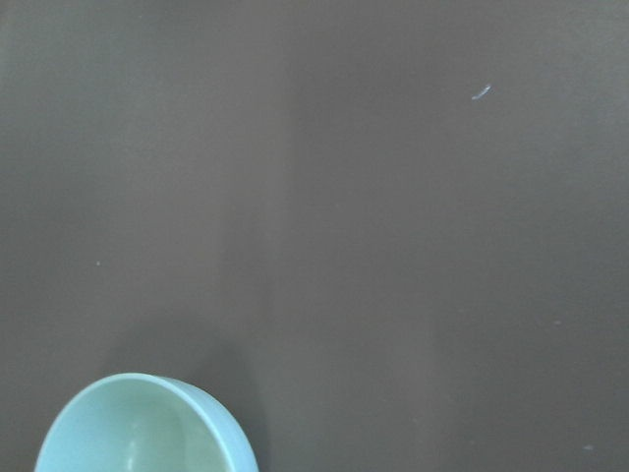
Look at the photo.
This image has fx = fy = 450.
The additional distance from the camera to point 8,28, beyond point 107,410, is 175 millimeters.
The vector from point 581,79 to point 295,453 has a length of 250 millimeters.
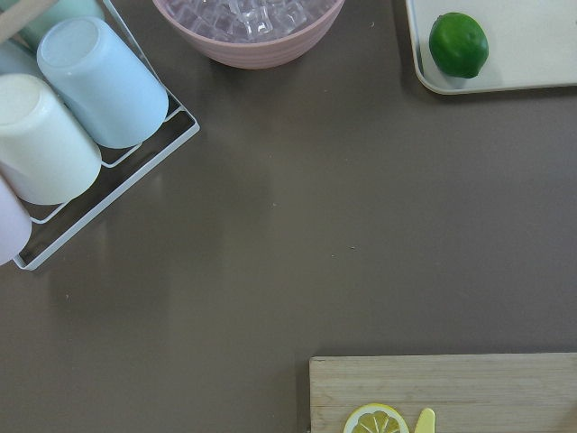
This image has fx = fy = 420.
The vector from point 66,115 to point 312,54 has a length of 268 millimeters.
